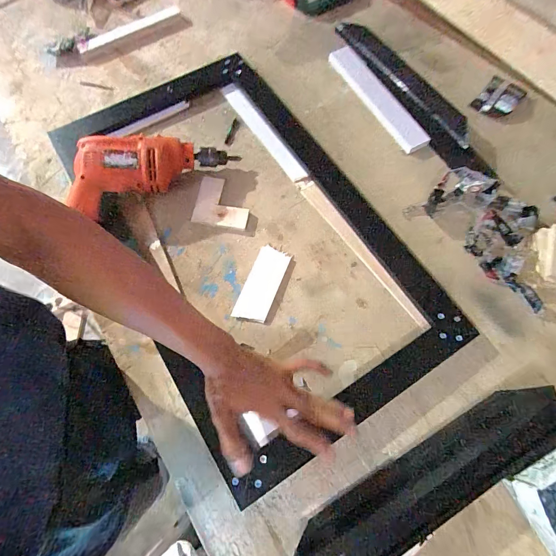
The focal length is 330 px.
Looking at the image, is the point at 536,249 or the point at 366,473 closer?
the point at 366,473

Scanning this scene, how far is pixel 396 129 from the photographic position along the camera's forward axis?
614 millimetres

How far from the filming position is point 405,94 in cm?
60.5

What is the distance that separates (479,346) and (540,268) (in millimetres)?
163

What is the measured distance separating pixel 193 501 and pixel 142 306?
260 millimetres

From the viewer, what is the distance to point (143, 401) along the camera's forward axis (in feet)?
1.493

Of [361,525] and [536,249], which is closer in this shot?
[361,525]

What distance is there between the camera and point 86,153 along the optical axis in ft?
1.633

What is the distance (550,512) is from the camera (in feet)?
1.246

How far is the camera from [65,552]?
1.163 ft

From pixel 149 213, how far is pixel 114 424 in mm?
313

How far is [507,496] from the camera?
409 mm

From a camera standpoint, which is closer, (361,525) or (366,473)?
(361,525)

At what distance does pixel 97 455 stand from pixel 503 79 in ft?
2.895

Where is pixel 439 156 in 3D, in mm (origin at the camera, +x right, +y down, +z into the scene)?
(282, -211, 582)

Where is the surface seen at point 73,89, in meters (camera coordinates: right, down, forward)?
(-0.404, -0.372, 0.659)

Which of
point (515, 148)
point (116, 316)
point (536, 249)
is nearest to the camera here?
point (116, 316)

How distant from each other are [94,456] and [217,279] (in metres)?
0.273

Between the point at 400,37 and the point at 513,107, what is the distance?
11.39 inches

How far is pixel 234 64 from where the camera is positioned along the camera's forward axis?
63.6cm

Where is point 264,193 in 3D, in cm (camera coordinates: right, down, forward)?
(-2.2, -14.5, 57.2)

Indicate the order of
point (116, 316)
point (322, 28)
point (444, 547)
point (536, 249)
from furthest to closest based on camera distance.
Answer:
point (322, 28) > point (536, 249) > point (444, 547) > point (116, 316)

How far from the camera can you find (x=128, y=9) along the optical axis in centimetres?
71.9
